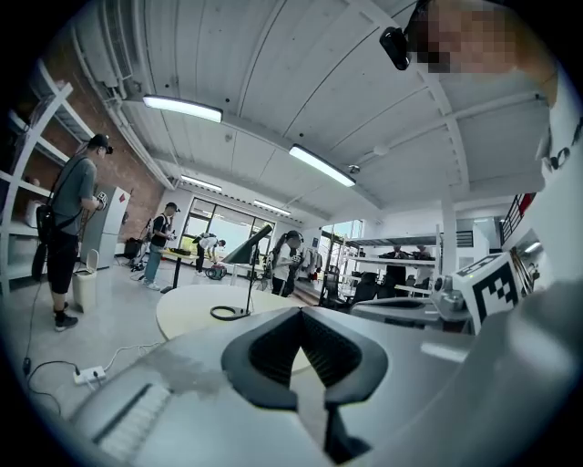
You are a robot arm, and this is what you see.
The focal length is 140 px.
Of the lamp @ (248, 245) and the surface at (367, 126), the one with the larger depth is the surface at (367, 126).
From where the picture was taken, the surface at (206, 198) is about 4.28 meters away.
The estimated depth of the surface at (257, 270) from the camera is 2.73 meters.
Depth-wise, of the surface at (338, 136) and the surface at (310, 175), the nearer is the surface at (338, 136).
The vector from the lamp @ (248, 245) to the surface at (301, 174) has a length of 2.33 meters.
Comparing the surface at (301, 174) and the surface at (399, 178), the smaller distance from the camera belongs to the surface at (399, 178).
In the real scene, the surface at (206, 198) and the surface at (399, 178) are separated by 5.42 meters, point to point.
